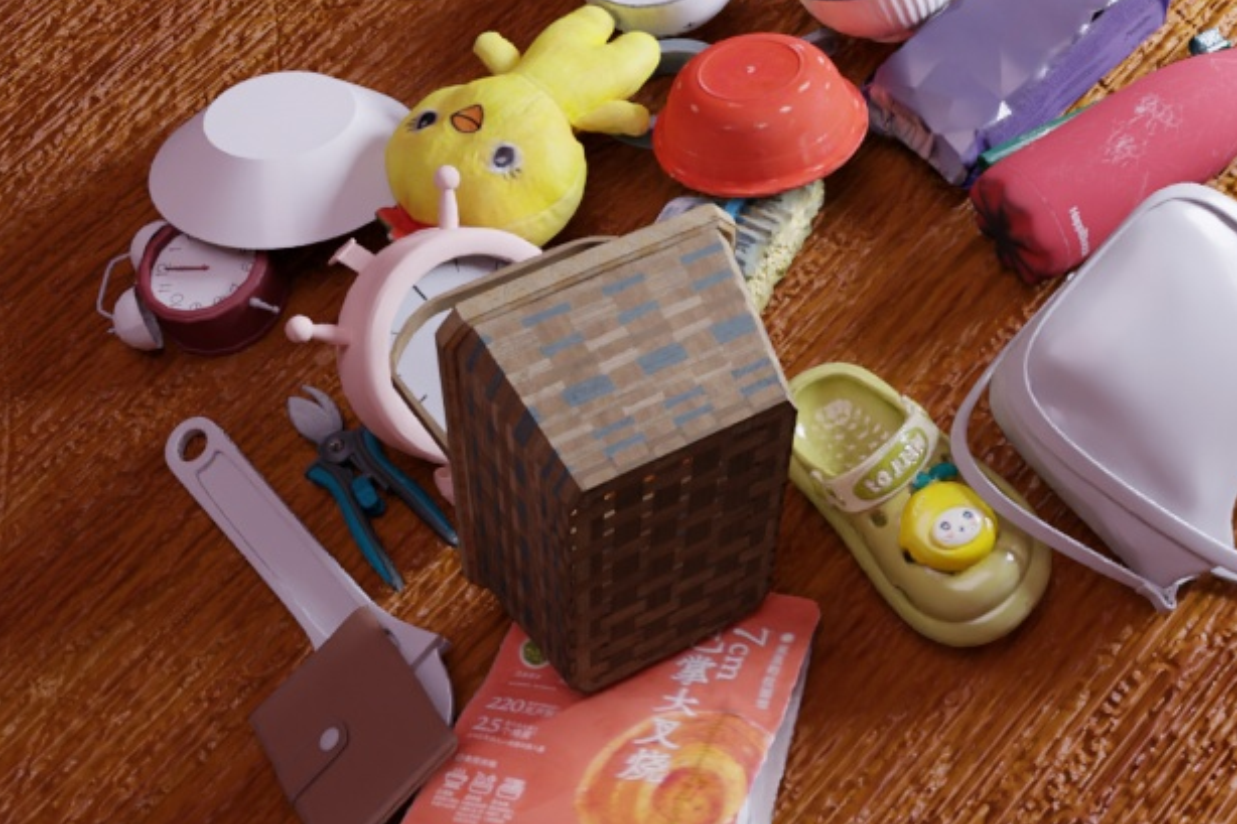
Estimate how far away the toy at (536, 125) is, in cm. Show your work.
Opposite edges: (594, 5), (396, 237)
Real size ≈ 18.5 cm
Size in the image = √((594 - 396)² + (237 - 5)²) = 305 px
Focal length ≈ 1850 px
Depth = focal length · real size / size in the image = 1850 · 18.5 / 305 = 112.2 cm
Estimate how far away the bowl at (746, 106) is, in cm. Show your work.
Opposite edges: (654, 125), (868, 125)
Real size ≈ 12.7 cm
Size in the image = 868 - 654 = 214 px
Depth = focal length · real size / size in the image = 1850 · 12.7 / 214 = 109.8 cm
